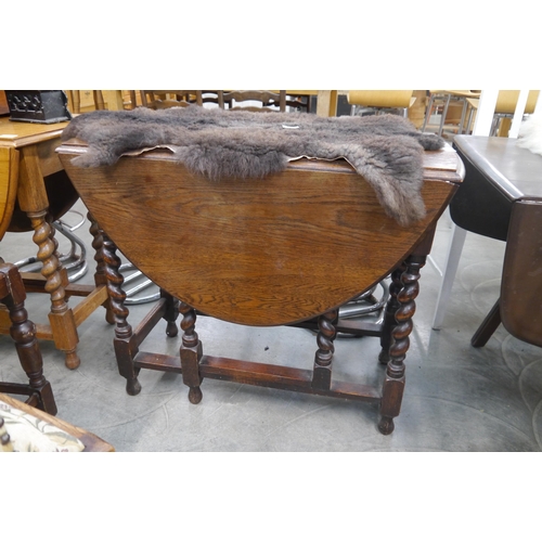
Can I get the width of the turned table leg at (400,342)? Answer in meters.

Close to 0.05 m.

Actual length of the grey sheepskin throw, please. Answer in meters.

It measures roughly 0.94 m.

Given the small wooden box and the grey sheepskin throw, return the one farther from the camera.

The small wooden box, by depth.

